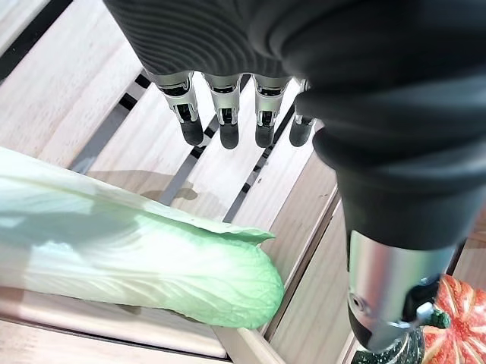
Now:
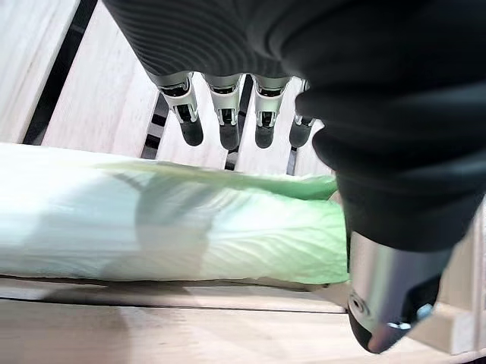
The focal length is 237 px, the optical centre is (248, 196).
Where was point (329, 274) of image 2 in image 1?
[224, 319]
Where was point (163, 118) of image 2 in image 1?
[116, 123]
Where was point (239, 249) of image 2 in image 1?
[127, 286]
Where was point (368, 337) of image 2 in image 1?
on the gripper
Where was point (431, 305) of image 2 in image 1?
on the gripper
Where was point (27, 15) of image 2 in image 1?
out of view
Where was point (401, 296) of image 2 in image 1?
on the gripper
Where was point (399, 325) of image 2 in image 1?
on the gripper
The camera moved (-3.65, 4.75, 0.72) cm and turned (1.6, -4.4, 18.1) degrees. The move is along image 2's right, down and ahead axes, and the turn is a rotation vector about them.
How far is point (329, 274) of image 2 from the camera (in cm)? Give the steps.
Same point in image 1: (224, 319)
Lens distortion: small
Corrected for the turn = (224, 319) rotated by (-1.6, 4.4, -18.1) degrees = (283, 326)
Disparity in y = 326 - 274 = 52 px
Pixels from centre = 326 - 196 = 130 px
Depth = (focal length * move down - pixels from centre * move ahead) / disparity = (237 * 4.75 - 130 * 0.72) / 52 = (1125.75 - 93.6) / 52 = 1032.15 / 52 = 19.8 cm
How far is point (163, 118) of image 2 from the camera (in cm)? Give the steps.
Same point in image 1: (116, 123)
Lens distortion: small
Corrected for the turn = (116, 123) rotated by (-1.6, 4.4, -18.1) degrees = (125, 173)
Disparity in y = 173 - 118 = 55 px
Pixels from centre = 173 - 196 = -23 px
Depth = (focal length * move down - pixels from centre * move ahead) / disparity = (237 * 4.75 - (-23) * 0.72) / 55 = (1125.75 - (-16.56)) / 55 = 1142.31 / 55 = 20.8 cm
